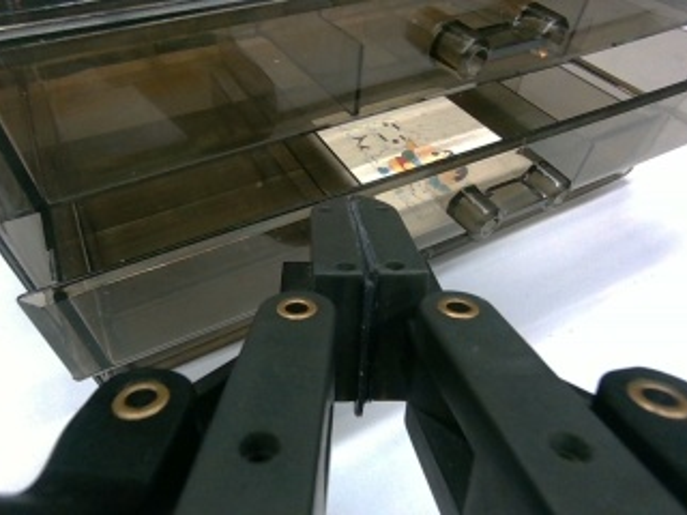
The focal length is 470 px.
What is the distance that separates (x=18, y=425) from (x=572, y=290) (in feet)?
0.619

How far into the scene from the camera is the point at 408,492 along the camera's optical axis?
125mm

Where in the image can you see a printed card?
[413,146]

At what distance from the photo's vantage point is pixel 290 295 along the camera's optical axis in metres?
0.077

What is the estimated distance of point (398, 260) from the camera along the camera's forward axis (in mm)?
84

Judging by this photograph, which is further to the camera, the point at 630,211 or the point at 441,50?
the point at 630,211

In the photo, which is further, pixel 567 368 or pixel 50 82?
pixel 567 368

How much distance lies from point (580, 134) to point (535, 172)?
0.017m

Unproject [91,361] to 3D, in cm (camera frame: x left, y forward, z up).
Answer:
(5.1, 9.1, -2.1)

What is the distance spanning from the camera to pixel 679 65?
0.175m

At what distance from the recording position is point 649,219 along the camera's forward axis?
206mm

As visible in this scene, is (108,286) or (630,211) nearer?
(108,286)

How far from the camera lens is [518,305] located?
0.559 feet

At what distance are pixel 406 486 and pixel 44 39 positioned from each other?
12.8 centimetres

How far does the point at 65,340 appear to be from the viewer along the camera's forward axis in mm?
85

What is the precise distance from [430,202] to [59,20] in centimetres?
8.3

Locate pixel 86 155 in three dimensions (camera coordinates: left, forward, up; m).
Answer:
(0.049, 0.085, 0.019)

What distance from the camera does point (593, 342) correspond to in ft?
0.531

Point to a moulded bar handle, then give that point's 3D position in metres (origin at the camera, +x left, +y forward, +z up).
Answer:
(505, 198), at (-0.042, 0.124, 0.015)
